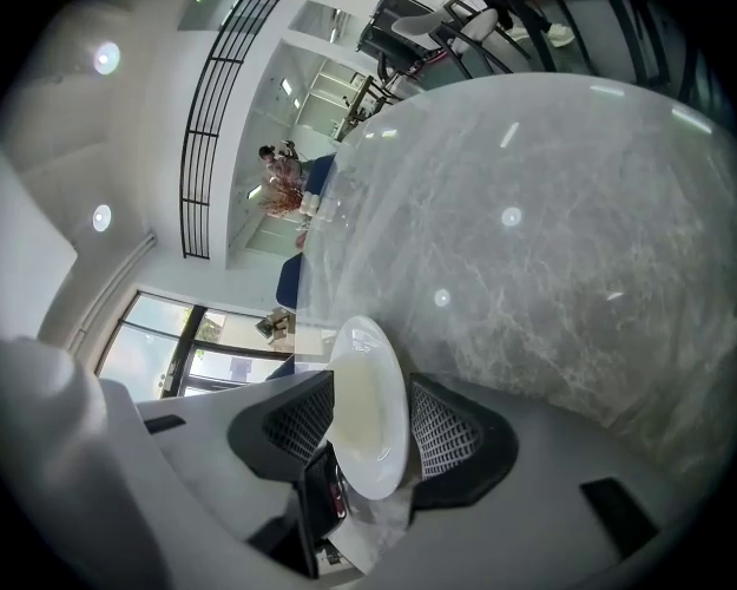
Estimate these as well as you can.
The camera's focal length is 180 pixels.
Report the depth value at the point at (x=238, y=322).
About 339.1 cm
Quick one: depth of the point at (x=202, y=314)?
About 303.7 cm
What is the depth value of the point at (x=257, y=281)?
About 397.9 cm
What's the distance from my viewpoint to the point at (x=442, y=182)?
About 10.5 cm
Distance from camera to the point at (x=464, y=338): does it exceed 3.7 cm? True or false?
True
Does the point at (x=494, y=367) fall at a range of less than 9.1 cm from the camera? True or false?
True
